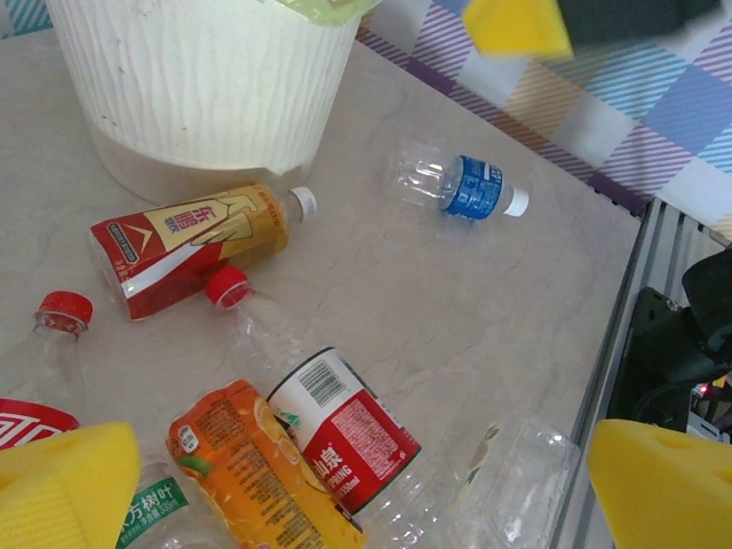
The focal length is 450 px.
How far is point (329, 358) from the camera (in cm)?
30.1
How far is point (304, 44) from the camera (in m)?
0.30
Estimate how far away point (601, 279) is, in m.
0.52
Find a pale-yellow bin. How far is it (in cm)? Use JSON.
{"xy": [206, 80], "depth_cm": 29.7}
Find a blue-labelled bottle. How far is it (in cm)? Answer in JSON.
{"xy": [463, 189], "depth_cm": 46.8}
